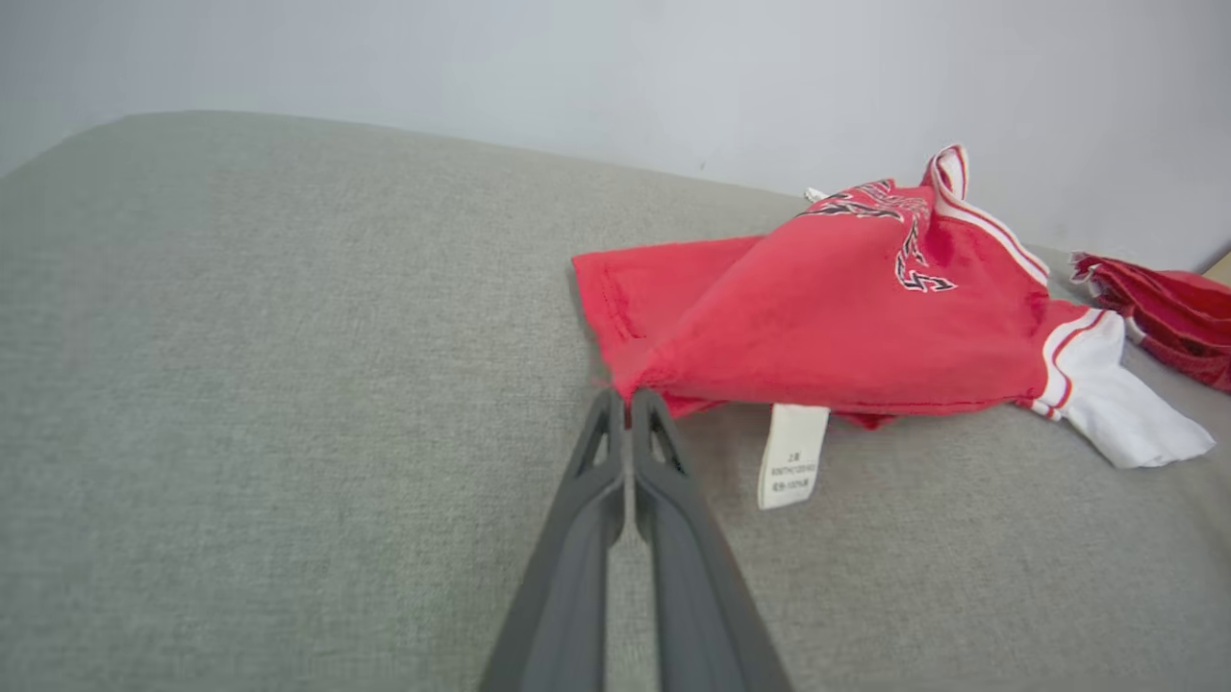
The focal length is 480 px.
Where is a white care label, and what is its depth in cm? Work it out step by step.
Pixel: (796, 424)
Endpoints: (782, 506), (801, 406)
Size in pixels = sqrt((801 - 782)^2 + (506 - 406)^2) = 102 px
Real size: about 3.3 cm
Depth = focal length * real size / size in pixels = 480 * 3.3 / 102 = 15.5 cm
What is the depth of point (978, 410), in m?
0.237
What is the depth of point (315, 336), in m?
0.188
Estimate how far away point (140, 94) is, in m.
0.514
